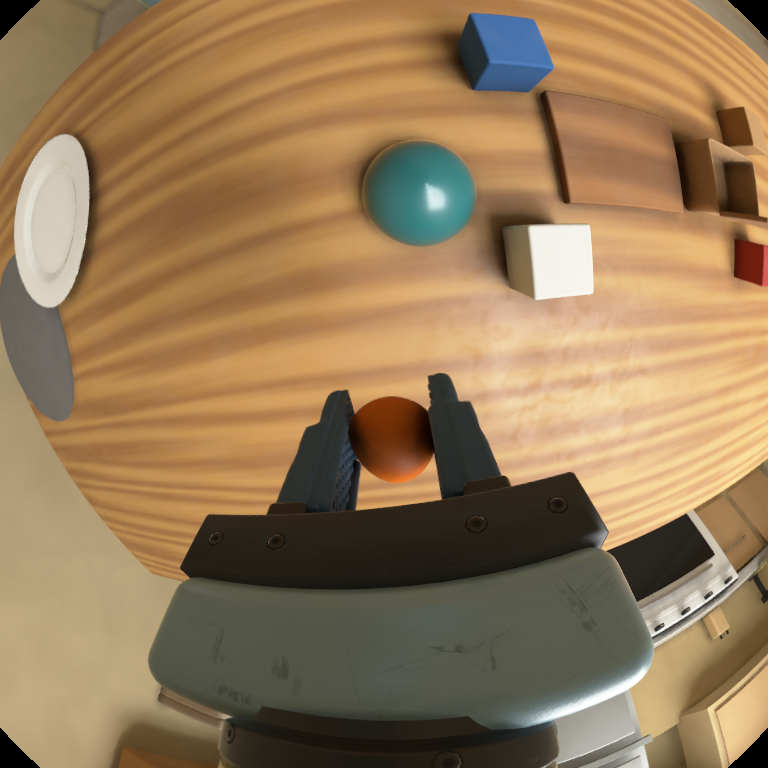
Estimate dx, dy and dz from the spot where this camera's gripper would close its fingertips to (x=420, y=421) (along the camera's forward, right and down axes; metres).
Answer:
(-0.025, 0.011, 0.004)

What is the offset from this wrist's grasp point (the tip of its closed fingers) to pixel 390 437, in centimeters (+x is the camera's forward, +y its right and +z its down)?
(-3.3, -0.2, 1.0)

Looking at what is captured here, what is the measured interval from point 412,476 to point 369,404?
0.036 m

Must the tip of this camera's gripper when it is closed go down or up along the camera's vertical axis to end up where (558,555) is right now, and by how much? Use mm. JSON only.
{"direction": "down", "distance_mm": 21}

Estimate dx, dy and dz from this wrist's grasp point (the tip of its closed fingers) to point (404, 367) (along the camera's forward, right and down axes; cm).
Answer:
(15.8, 1.6, -2.8)

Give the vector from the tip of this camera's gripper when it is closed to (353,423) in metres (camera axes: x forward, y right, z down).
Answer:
(-0.023, -0.017, 0.005)

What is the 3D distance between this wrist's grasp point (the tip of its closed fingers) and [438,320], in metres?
0.161

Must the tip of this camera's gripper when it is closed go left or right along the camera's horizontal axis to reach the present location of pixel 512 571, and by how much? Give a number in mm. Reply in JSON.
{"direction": "right", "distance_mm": 19}

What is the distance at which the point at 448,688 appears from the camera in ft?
0.091

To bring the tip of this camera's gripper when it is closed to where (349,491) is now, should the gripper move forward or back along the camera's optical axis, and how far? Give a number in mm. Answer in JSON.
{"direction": "back", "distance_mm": 36}

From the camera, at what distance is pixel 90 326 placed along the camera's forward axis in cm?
29.1

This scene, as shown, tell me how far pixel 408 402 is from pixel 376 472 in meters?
0.033

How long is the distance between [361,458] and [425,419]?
32 millimetres

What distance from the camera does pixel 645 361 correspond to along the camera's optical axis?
0.974 feet

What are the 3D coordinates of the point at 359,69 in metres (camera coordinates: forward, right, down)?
(0.179, -0.022, -0.288)

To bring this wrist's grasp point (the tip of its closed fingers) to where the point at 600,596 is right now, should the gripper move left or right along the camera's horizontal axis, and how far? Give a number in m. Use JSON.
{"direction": "right", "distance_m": 0.031}

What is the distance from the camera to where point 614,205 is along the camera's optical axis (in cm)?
21.3

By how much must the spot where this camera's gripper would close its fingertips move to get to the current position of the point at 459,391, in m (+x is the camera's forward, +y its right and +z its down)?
(0.168, 0.076, -0.003)

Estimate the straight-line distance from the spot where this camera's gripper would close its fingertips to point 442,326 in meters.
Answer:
0.162

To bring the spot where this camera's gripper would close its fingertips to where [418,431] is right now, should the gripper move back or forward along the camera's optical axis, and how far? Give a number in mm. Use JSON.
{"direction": "back", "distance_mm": 28}
